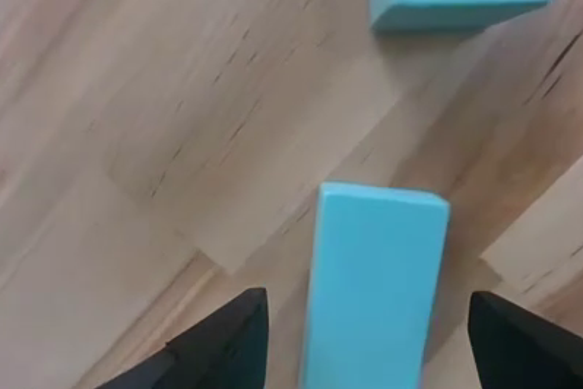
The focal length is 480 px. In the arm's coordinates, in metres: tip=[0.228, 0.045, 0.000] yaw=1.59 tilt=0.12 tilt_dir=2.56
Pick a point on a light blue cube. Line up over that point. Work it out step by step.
Light blue cube: pixel (380, 236)
Where the gripper would land: (383, 315)
Gap right in the picture: about -0.002 m
Gap up in the picture: about 0.020 m
Picture right, in the arm's axes = (cos(yaw), sin(yaw)) = (cos(1.59), sin(1.59)) = (-0.019, 1.000)
Picture up, in the arm's axes = (-sin(yaw), cos(yaw)) = (-1.000, -0.019)
Move = gap right * picture right + gap up * picture up = -0.002 * (-0.019, 1.000) + 0.020 * (-1.000, -0.019) = (-0.020, -0.002) m
Goal = tip + move = (0.228, 0.045) + (-0.020, -0.002) = (0.208, 0.043) m
Distance to move = sqrt((-0.020)^2 + (-0.002)^2) = 0.02010 m
Lined up already (within 0.02 m)? 0.02010 >= 0.02, so no
